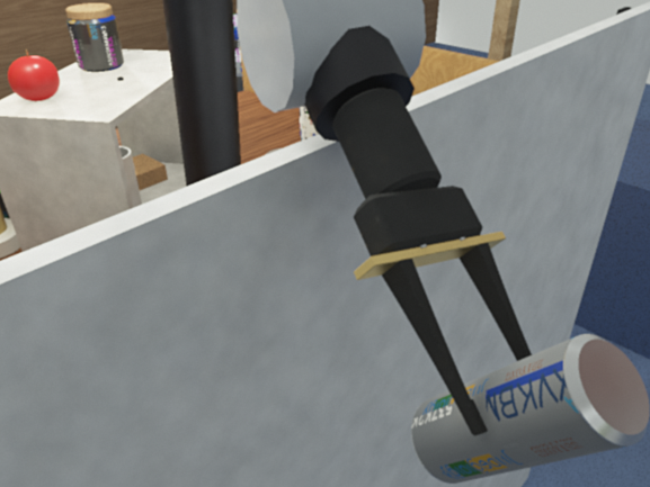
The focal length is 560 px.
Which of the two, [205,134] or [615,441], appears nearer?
[615,441]

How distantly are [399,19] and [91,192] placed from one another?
2.099 feet

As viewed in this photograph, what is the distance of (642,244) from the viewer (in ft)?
5.796

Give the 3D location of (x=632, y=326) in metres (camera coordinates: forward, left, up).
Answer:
(1.907, -1.055, -0.286)

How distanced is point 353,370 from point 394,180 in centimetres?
28.6

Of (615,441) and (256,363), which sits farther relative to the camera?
(256,363)

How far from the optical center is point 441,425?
0.327 meters

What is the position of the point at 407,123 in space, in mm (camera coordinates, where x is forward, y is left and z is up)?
(354, -53, 77)

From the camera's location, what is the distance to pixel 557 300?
41.61 inches

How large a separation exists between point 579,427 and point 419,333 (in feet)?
0.308

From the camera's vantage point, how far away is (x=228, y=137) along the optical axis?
0.665 metres

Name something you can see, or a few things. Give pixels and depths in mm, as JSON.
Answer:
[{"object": "can", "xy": [536, 413], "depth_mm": 268}, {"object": "jar", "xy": [95, 37], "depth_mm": 959}, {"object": "box", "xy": [149, 171], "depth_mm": 1130}]

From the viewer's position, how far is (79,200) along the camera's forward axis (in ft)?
2.867

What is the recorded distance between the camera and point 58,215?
898 mm

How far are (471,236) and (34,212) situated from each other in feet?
2.580

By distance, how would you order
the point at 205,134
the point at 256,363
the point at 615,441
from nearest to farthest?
the point at 615,441
the point at 256,363
the point at 205,134

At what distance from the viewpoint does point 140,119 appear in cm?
119.4

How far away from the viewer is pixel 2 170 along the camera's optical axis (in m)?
0.868
